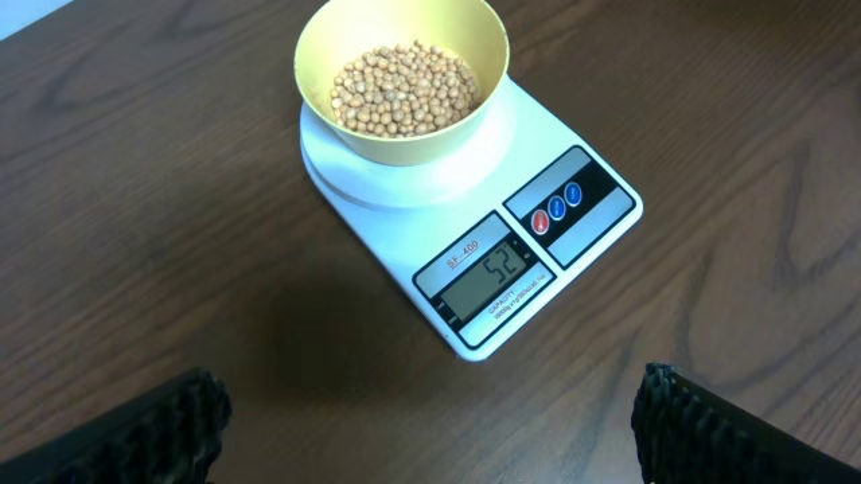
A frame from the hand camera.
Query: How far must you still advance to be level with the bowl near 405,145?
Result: 15.3 centimetres
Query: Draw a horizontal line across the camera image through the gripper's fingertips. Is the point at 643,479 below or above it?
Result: below
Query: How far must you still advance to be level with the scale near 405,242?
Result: 16.4 centimetres
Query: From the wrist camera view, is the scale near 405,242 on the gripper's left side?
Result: yes
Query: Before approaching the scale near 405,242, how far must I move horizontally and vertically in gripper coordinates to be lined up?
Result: left: 1.6 centimetres, down: 4.3 centimetres
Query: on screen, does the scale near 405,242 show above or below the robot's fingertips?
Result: above
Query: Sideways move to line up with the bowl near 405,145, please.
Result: left: 1.4 centimetres
